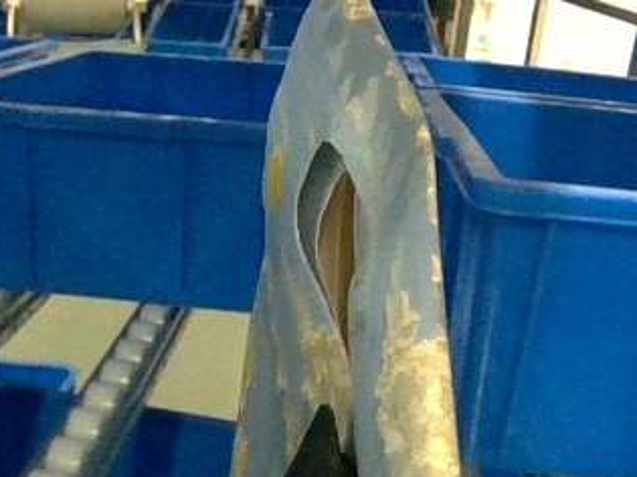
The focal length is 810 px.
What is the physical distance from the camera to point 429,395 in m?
0.07

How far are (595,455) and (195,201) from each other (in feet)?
1.20

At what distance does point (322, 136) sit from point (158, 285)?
60.4cm

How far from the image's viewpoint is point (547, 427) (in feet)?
1.50

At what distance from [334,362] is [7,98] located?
797mm

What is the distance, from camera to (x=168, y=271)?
27.47 inches

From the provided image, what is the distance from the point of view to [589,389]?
0.45 meters

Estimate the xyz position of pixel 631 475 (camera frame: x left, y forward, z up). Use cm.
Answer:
(-17.7, 46.5, -13.5)

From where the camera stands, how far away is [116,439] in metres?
0.55

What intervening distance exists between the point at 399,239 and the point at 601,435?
1.362 feet

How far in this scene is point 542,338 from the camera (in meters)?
0.44

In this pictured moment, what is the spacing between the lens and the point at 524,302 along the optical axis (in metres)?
0.43

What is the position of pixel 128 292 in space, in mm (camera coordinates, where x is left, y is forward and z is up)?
(167, 707, -47)

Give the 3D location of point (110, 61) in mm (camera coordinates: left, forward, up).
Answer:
(268, 1034, 229)

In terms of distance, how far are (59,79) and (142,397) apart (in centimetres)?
48.7

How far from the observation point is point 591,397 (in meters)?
0.45

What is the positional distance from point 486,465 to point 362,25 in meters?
0.40

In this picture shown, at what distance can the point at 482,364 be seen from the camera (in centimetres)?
44.6
